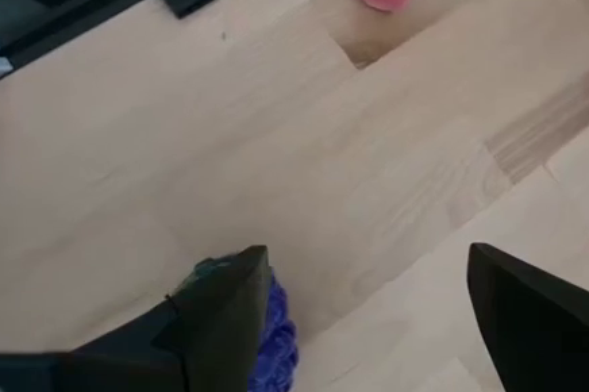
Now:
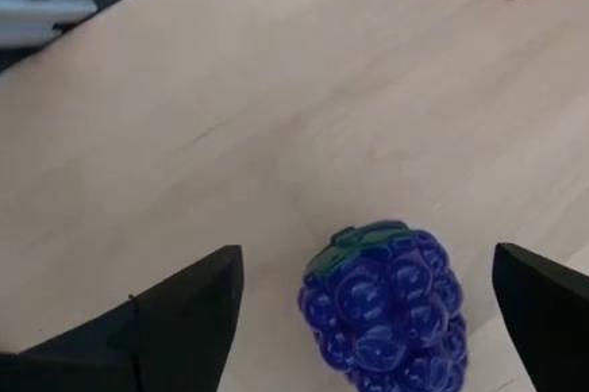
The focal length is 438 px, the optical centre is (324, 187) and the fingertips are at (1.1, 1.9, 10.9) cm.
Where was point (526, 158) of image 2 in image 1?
[366, 199]
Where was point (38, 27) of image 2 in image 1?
out of view
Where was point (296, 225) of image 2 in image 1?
[173, 255]
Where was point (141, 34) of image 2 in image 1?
[51, 90]
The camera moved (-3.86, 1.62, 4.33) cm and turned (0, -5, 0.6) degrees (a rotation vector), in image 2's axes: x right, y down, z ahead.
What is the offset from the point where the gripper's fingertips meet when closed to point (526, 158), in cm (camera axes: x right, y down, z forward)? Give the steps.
Match in image 1: (366, 199)
Lens distortion: small
Without the rotation = (366, 199) rotated by (0, 5, -0.6) degrees = (405, 199)
Shift in x = 405 - 526 = -121 px
Pixels from centre = 405 - 324 = 81 px
Depth = (focal length · move right - pixels from centre · move ahead) / shift = (438 · (-3.86) - 81 · 4.33) / (-121) = (-1690.68 - 350.73) / (-121) = -2041.41 / (-121) = 16.9 cm
Right of the camera = (x - centre x) · depth / focal length = (526 - 324) · 16.9 / 438 = 7.8 cm
Down from the camera = (y - centre y) · depth / focal length = (158 - 187) · 16.9 / 438 = -1.1 cm
Offset = (right, down, depth) - fingertips = (7.8, -1.1, 16.9) - (1.1, 1.9, 10.9) = (6.7, -3.0, 6.0) cm
Between the fingers? no
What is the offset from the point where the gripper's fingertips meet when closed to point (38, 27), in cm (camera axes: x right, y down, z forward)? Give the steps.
Match in image 1: out of view, so can't triangulate
Estimated depth ≈ 16.3 cm
Right of the camera ≈ -10.8 cm
Down from the camera ≈ -6.0 cm
Offset = (right, down, depth) - fingertips = (-10.8, -6.0, 16.3) - (1.1, 1.9, 10.9) = (-11.9, -7.9, 5.4) cm
Between the fingers? no
